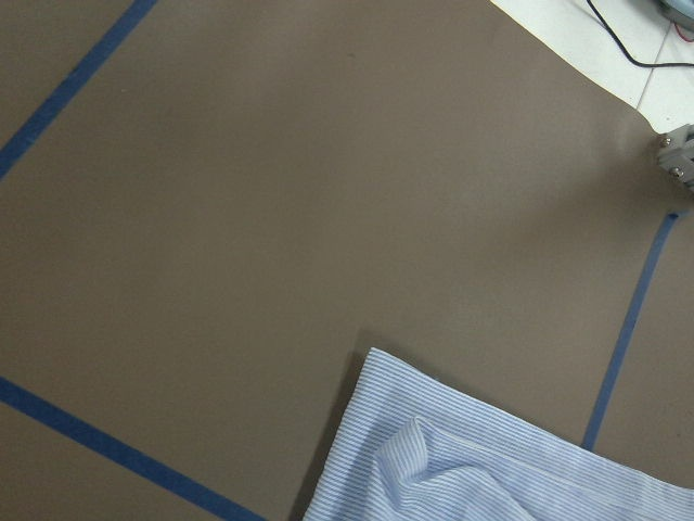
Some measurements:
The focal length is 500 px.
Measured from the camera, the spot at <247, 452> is 27.9 cm away.
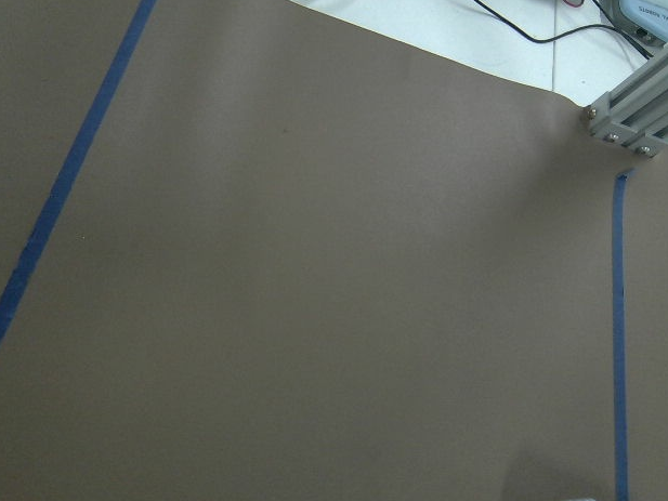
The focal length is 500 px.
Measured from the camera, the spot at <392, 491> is 29.5 cm away.
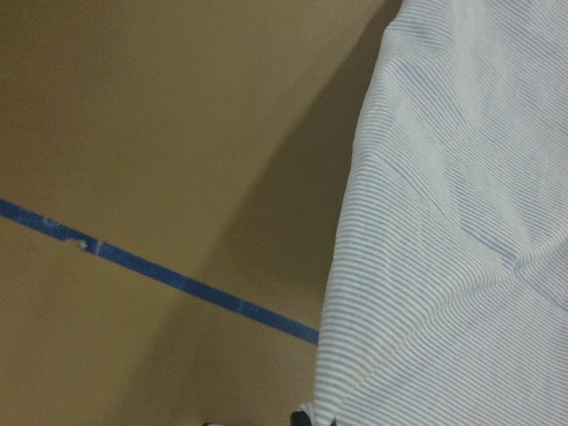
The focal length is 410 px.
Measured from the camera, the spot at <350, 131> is 27.6 cm away.
